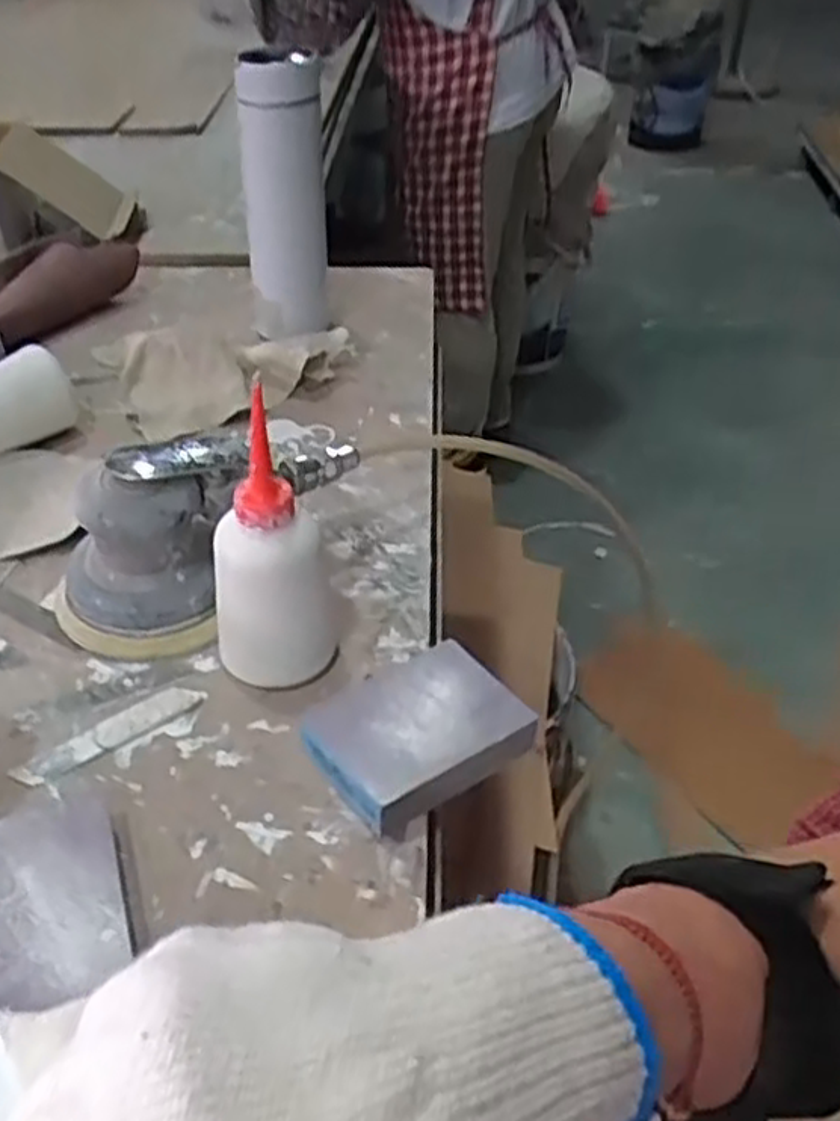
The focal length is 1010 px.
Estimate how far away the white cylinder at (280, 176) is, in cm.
80.4
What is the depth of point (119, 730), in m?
0.526
